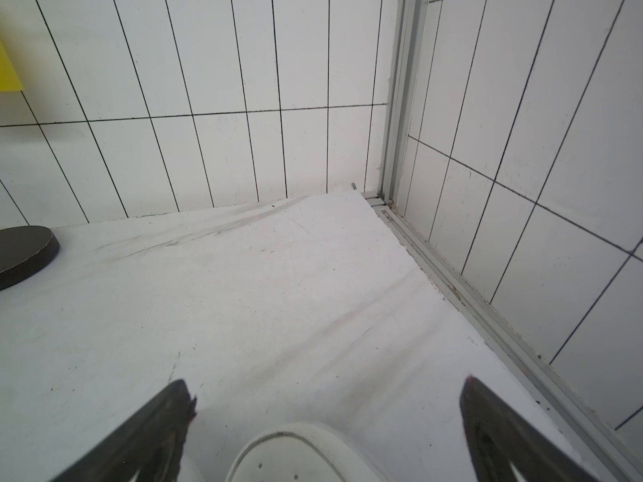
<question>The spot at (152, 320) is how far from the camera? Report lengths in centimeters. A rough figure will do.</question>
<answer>Depth: 27 cm.</answer>
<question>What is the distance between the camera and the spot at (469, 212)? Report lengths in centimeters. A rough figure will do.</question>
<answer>It's about 35 cm away.</answer>
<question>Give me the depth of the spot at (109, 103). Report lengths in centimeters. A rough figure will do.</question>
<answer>36 cm or so.</answer>
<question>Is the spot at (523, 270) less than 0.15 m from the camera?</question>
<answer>no</answer>
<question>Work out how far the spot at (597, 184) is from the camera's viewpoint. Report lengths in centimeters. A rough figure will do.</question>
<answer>The spot at (597, 184) sits about 22 cm away.</answer>
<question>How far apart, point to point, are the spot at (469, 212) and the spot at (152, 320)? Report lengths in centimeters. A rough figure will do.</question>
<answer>Best guess: 39 cm.</answer>
